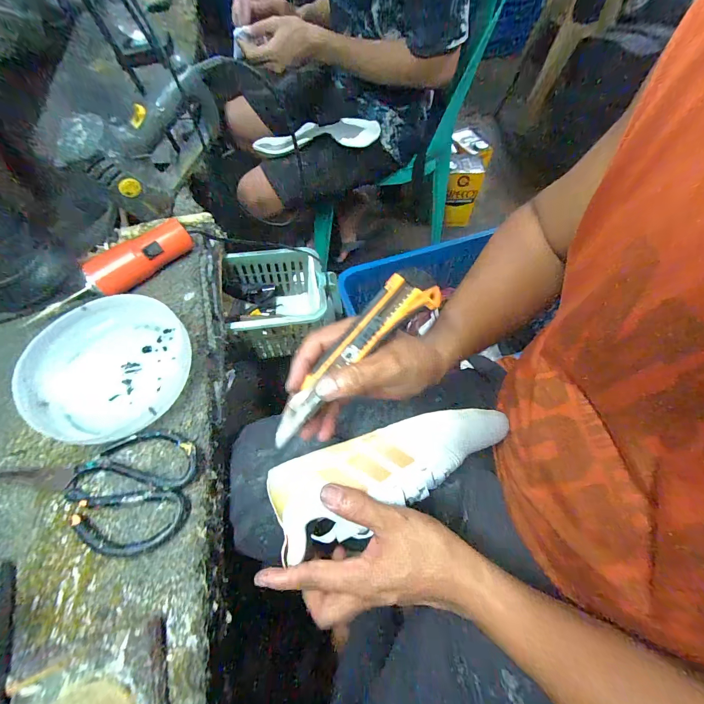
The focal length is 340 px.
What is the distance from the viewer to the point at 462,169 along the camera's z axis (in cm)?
115.1

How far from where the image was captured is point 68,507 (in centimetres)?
28.9

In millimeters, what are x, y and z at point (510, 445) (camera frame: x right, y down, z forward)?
(149, 88, 317)

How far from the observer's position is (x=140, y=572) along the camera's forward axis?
10.76 inches

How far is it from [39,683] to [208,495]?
0.492 feet

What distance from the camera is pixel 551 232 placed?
0.341m

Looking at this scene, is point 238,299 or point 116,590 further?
point 238,299

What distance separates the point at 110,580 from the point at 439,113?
0.947 metres

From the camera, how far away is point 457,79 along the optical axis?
69.5cm

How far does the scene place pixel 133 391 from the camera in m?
0.340

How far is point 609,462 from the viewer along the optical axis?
0.251 metres

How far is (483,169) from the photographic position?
114.6 centimetres

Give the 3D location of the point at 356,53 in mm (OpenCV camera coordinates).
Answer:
(9, -582, 657)

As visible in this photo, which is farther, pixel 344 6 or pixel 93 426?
pixel 344 6

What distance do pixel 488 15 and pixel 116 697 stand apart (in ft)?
3.270

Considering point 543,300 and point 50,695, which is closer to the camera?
point 50,695

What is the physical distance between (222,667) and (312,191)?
2.850 ft

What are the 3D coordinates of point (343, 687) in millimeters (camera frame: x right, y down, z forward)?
(-8, 303, 304)

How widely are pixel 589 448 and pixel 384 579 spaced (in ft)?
0.619

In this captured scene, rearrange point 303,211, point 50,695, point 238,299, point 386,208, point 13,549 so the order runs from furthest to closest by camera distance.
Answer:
point 386,208, point 303,211, point 238,299, point 13,549, point 50,695

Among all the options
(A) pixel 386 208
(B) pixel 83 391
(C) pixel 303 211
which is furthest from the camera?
(A) pixel 386 208

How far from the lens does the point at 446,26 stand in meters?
0.592

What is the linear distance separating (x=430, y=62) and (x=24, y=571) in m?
0.918
